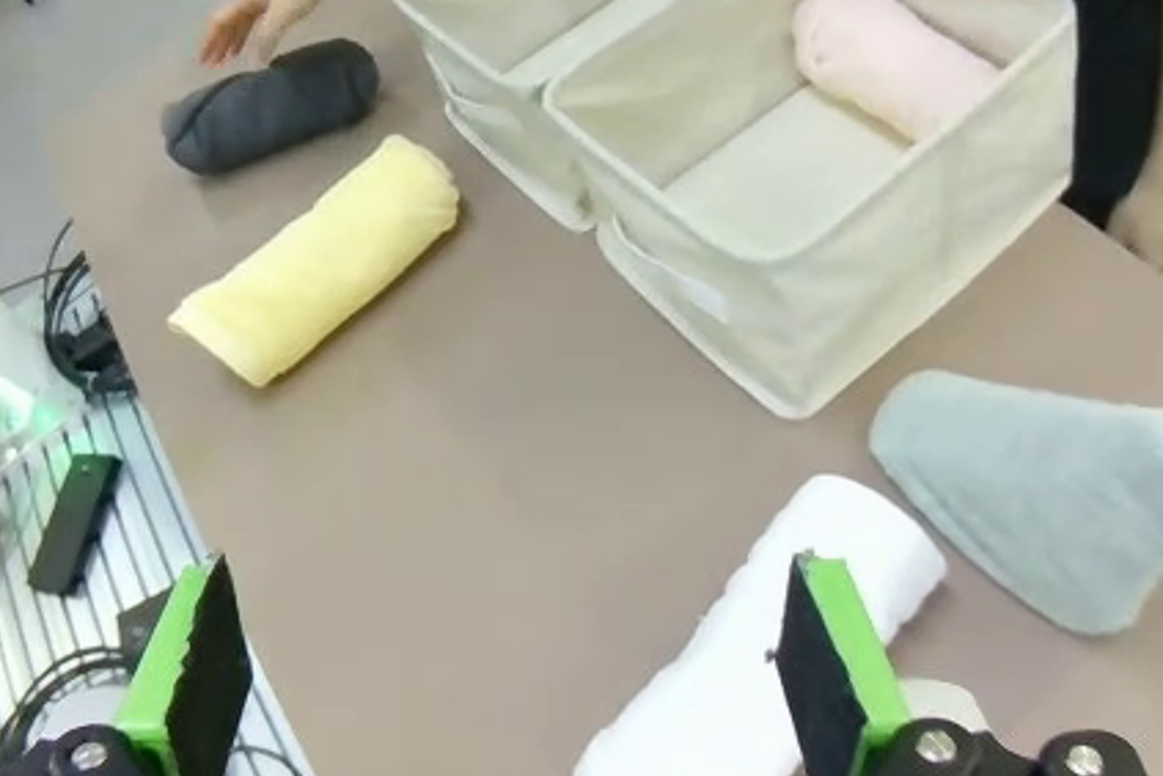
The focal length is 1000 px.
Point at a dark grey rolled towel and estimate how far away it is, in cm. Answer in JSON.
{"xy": [270, 100], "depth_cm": 86.7}
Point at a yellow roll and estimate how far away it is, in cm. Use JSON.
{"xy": [323, 257], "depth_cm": 71.2}
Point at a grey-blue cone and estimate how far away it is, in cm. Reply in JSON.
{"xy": [1054, 488], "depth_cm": 37.3}
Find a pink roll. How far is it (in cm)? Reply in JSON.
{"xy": [897, 56], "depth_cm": 61.4}
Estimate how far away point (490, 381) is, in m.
0.67
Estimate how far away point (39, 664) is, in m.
0.84
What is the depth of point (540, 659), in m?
0.54
